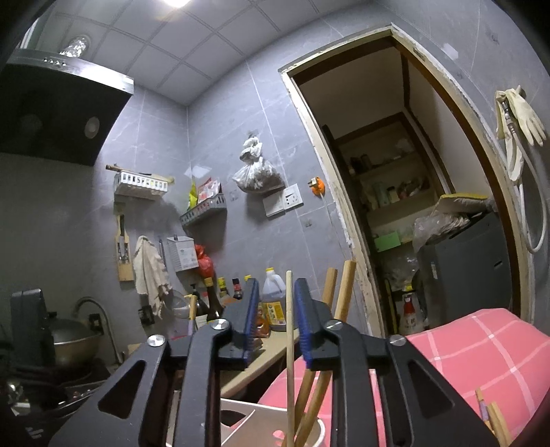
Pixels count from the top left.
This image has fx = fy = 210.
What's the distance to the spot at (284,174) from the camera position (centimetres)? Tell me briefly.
Approximately 87.2 cm.
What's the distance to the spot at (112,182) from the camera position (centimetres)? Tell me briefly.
Approximately 74.3 cm.
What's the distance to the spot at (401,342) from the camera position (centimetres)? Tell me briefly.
Approximately 6.3 cm.
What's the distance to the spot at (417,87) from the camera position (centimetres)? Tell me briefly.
Approximately 102.5 cm.
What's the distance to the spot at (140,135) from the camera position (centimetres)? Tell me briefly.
Approximately 93.4 cm.
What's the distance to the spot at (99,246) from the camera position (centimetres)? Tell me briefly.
Approximately 62.6 cm.
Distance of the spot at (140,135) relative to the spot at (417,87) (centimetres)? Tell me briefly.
That's roughly 190.8 cm.
